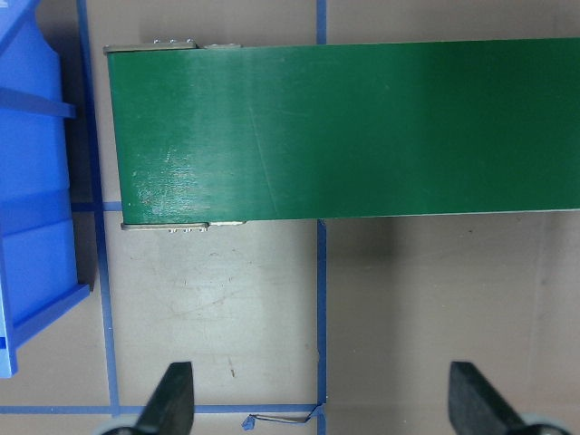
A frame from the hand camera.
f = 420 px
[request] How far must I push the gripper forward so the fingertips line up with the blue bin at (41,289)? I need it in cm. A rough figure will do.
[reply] 22 cm.
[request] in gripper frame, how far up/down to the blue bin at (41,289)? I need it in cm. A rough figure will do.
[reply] 3 cm down.
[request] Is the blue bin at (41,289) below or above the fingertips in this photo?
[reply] Above.
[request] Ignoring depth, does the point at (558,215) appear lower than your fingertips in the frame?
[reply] No.
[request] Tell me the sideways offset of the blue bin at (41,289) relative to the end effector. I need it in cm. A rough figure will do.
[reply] 25 cm left.
